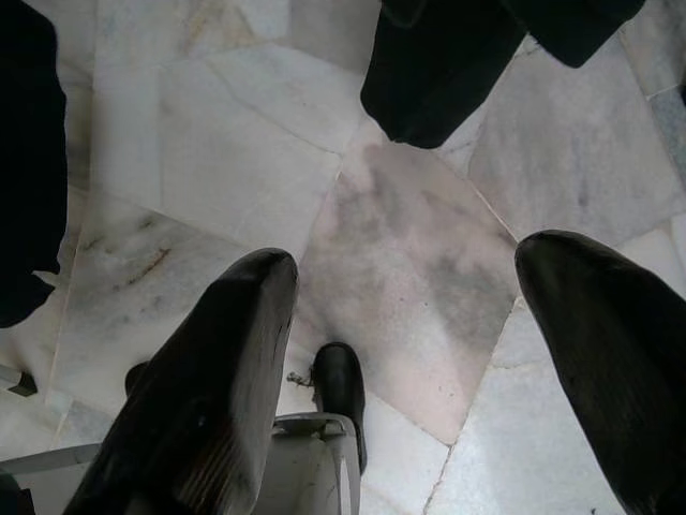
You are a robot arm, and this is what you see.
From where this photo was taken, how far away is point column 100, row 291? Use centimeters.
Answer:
64.4 cm.
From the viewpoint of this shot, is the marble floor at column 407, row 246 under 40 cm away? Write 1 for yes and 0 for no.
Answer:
0
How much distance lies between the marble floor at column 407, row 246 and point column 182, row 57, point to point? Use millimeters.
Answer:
438 mm.
